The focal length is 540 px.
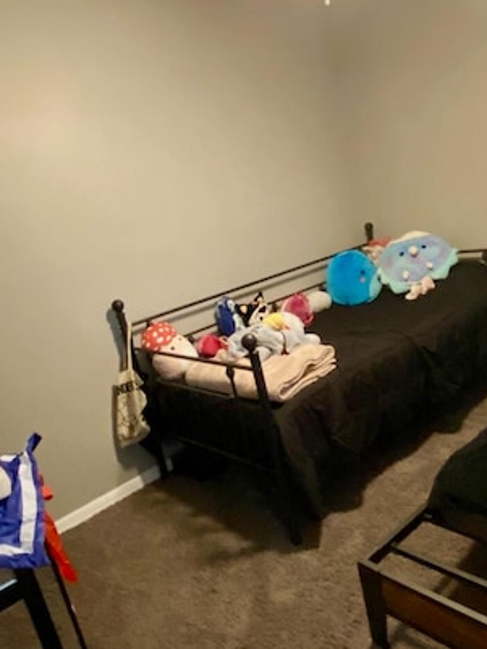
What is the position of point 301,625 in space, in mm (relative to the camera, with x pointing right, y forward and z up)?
(199, 1730, -991)

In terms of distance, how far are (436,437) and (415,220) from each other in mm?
1610

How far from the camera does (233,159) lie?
3.16m

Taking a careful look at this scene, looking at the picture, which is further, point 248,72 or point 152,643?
point 248,72

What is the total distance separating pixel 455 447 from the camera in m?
2.47

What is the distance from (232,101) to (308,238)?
99 cm

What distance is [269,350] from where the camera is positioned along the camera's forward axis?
2491mm

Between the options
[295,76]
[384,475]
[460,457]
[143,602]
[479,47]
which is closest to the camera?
[460,457]

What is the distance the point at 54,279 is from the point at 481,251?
8.08 ft

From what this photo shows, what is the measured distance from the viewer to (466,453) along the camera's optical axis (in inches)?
62.9

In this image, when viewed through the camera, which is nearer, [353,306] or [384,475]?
[384,475]

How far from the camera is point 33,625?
4.58 feet

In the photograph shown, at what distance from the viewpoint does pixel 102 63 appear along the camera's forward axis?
105 inches

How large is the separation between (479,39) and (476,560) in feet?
8.86

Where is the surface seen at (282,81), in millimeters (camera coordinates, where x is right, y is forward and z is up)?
(261, 3376, 1517)

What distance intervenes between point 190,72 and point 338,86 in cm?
124

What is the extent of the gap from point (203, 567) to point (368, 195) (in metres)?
2.73

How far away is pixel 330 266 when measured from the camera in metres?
3.37

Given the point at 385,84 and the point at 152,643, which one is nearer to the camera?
the point at 152,643

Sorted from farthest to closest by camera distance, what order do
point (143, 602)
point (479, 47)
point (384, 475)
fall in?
point (479, 47) → point (384, 475) → point (143, 602)

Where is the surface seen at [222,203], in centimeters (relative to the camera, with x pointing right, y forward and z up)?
(-11, 313, 70)

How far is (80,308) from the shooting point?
2668mm

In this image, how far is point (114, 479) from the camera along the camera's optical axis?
2.80m
